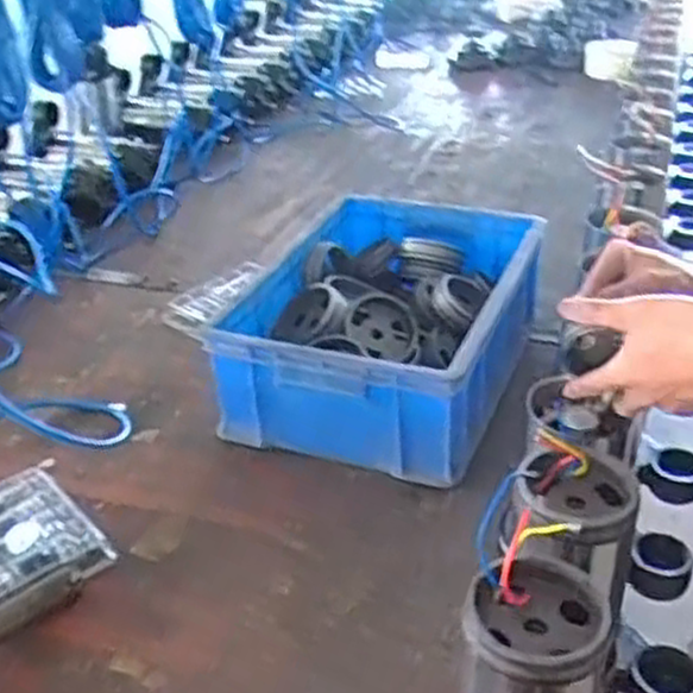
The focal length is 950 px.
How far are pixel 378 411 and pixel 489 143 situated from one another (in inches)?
46.16

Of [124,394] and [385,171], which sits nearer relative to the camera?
[124,394]

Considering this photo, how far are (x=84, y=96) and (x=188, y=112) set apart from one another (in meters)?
0.21

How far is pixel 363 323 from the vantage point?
1.15 m

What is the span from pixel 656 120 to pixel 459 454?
2.714 feet

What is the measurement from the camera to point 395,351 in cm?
114.7

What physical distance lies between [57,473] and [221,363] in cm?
22.6

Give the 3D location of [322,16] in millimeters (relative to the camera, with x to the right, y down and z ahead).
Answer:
(-70, -979, 2747)

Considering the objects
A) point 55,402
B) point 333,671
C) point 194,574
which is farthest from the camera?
point 55,402

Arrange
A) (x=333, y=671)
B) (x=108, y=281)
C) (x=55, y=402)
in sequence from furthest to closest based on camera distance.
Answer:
(x=108, y=281)
(x=55, y=402)
(x=333, y=671)

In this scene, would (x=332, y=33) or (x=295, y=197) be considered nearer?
(x=295, y=197)

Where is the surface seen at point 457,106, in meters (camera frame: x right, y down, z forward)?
(0.279, -0.606, 2.339)

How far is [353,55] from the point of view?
2605mm

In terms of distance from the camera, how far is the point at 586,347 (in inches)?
29.48

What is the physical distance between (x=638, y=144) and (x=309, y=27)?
4.860 feet

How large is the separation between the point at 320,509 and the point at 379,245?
18.88 inches

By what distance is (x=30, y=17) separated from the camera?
1.22m

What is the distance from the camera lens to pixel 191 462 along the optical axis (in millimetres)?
1073

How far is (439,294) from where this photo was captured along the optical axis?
1.14m

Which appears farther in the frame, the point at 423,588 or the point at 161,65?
the point at 161,65

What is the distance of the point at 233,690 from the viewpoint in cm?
79.5

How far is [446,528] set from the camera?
3.067 ft

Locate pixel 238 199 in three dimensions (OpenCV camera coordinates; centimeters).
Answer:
(-20.8, -28.7, 182.6)
